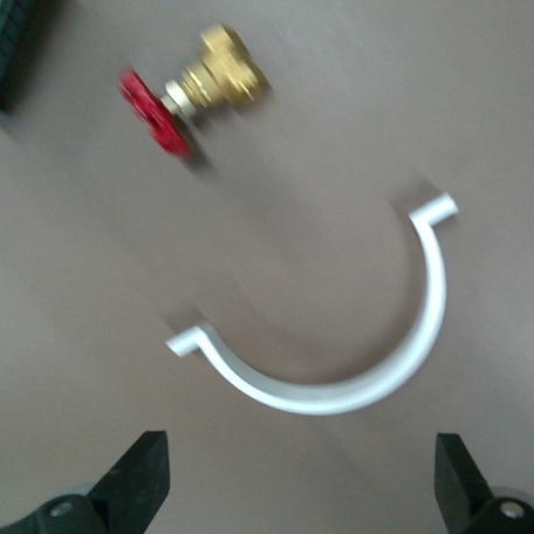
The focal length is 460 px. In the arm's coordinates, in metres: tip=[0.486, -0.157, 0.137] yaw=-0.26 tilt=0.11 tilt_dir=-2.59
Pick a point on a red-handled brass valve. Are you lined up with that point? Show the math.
Red-handled brass valve: pixel (205, 87)
Where the gripper would land: (332, 341)
Gap right in the image ≈ -0.066 m
Gap up in the image ≈ 0.158 m
Image right, in the arm's axes = (cos(yaw), sin(yaw)) = (cos(-0.26), sin(-0.26)) = (0.966, -0.257)
Image up, in the arm's axes = (-sin(yaw), cos(yaw)) = (0.257, 0.966)
Move = gap right * image right + gap up * image up = -0.066 * (0.966, -0.257) + 0.158 * (0.257, 0.966) = (-0.023, 0.170) m
New position = tip + move = (0.486, -0.157) + (-0.023, 0.170) = (0.463, 0.013) m
Distance to move = sqrt((-0.023)^2 + 0.170^2) = 0.172 m
Lined up (within 0.02 m)? 0.172 >= 0.02, so no
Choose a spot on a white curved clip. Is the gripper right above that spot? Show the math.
White curved clip: pixel (339, 394)
Where the gripper would land: (332, 341)
Gap right in the image ≈ 0.005 m
Gap up in the image ≈ -0.032 m
Image right, in the arm's axes = (cos(yaw), sin(yaw)) = (cos(-0.26), sin(-0.26)) = (0.966, -0.257)
Image up, in the arm's axes = (-sin(yaw), cos(yaw)) = (0.257, 0.966)
Move = gap right * image right + gap up * image up = 0.005 * (0.966, -0.257) + (-0.032) * (0.257, 0.966) = (-0.003, -0.032) m
New position = tip + move = (0.486, -0.157) + (-0.003, -0.032) = (0.483, -0.189) m
Distance to move = sqrt((-0.003)^2 + (-0.032)^2) = 0.032 m
Lined up (within 0.02 m)? 0.032 >= 0.02, so no
